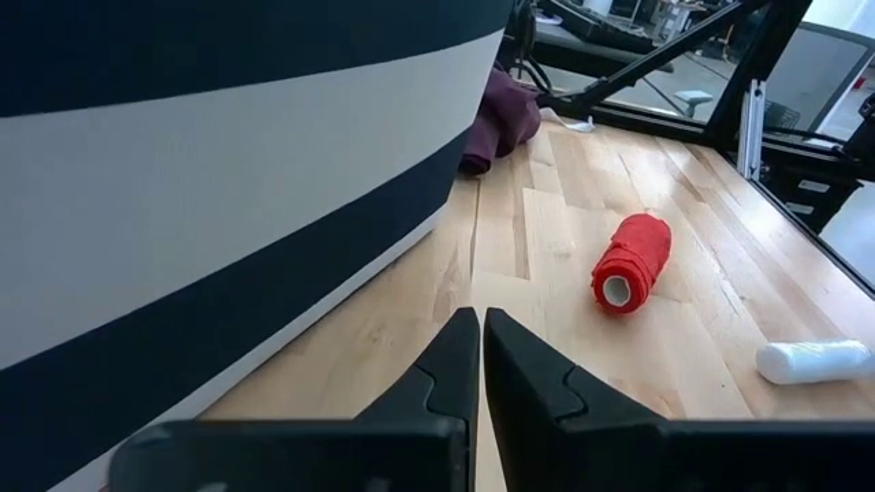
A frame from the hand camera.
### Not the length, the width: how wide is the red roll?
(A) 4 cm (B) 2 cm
(A)

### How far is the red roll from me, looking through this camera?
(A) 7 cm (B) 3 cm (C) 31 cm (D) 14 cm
(C)

